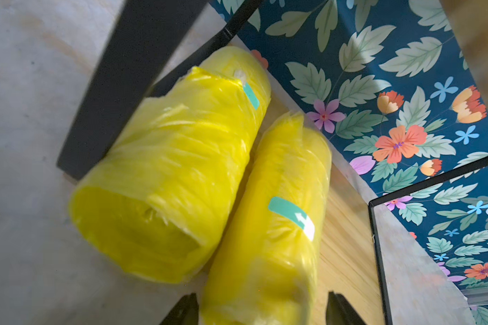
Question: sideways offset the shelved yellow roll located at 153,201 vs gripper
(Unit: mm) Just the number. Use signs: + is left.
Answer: 33

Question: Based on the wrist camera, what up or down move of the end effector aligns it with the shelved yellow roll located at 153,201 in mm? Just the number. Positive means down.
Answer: -51

